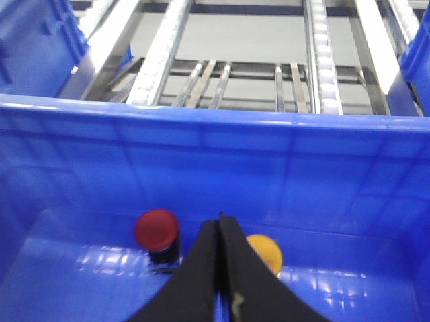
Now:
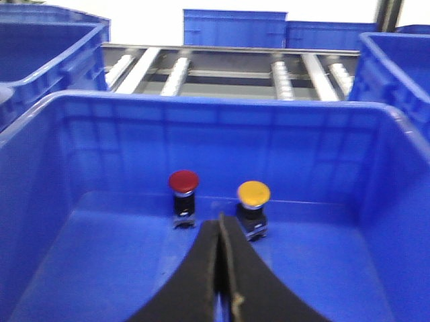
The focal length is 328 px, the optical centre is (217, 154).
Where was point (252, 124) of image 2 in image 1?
[258, 148]
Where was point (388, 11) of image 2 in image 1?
out of view
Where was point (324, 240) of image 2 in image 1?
[359, 305]
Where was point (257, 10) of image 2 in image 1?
out of view
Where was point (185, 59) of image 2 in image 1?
out of view
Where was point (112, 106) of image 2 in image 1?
[40, 119]
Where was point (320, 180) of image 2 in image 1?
[361, 215]
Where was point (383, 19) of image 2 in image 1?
out of view
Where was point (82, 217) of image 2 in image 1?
[36, 250]
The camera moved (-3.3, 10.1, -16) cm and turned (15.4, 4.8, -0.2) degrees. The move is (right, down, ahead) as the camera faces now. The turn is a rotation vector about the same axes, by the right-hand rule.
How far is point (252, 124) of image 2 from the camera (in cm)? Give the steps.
Same point in image 1: (258, 148)
Lens distortion: small
Corrected for the turn = (258, 148) rotated by (-15.4, -4.8, 0.2) degrees = (231, 238)
Parallax in y = 238 − 124 = 114 px
Pixels from centre = 238 − 154 = 84 px
Depth = (focal length × move down − pixels from centre × move ahead) / parallax = (328 × 10.1 − 84 × (-16)) / 114 = (3312.8 − (-1344)) / 114 = 4656.8 / 114 = 40.8 cm
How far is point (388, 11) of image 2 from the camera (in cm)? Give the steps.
Same point in image 1: out of view, so can't triangulate
Depth ≈ 127.6 cm
